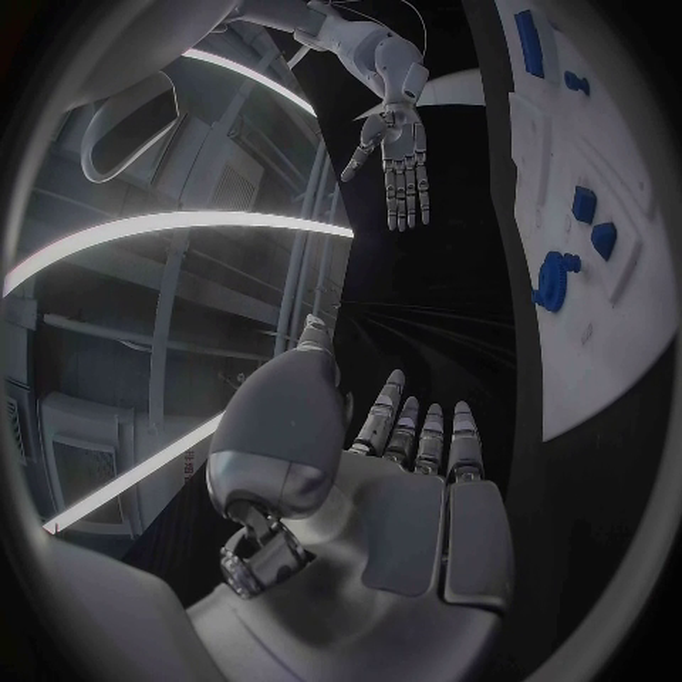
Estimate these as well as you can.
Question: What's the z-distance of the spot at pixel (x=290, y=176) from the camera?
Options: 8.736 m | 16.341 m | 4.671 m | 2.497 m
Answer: 2.497 m

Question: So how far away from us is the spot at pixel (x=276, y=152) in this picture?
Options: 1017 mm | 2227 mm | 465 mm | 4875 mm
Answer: 2227 mm

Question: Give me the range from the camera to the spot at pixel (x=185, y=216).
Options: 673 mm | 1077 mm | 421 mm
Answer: 1077 mm

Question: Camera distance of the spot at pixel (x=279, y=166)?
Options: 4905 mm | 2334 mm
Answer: 2334 mm

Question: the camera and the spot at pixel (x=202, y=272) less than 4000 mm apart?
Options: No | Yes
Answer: Yes

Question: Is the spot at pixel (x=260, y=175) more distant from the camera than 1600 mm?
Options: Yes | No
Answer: Yes

